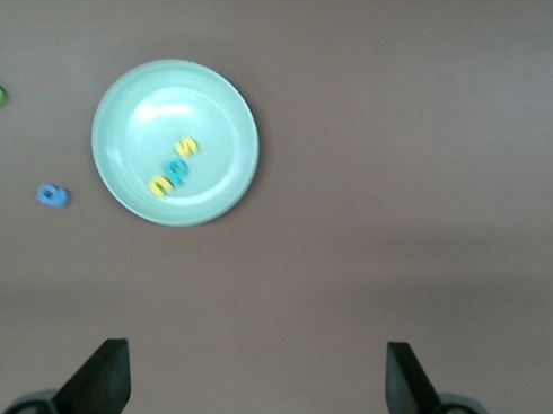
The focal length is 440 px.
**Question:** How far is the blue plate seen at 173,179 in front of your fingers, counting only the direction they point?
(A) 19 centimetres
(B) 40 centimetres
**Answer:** B

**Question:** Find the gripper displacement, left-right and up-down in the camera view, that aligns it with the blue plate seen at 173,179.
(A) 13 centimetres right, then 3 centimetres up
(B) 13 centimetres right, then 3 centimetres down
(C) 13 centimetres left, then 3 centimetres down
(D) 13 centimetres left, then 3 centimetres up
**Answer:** D

